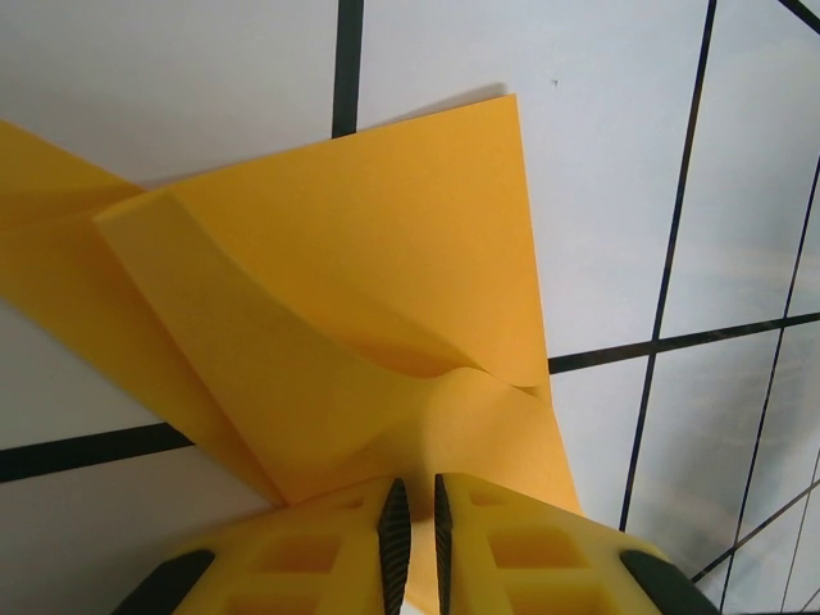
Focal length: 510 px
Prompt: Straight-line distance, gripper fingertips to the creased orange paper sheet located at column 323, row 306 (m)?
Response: 0.042 metres from the fingertips.

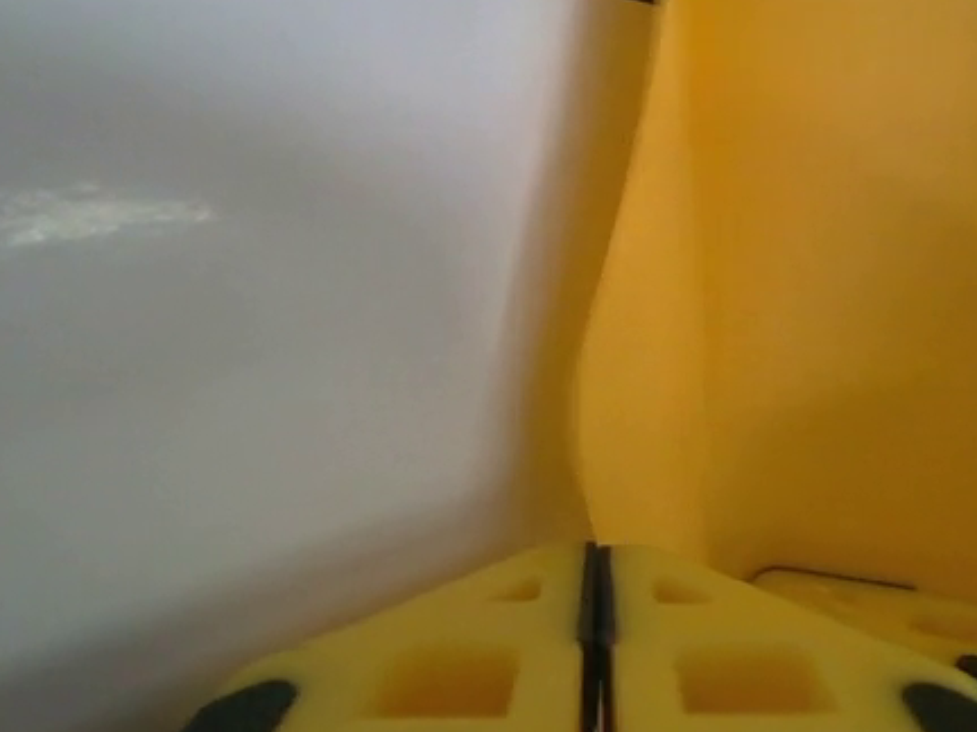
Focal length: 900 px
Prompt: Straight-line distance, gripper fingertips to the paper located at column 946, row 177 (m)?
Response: 0.064 metres from the fingertips.

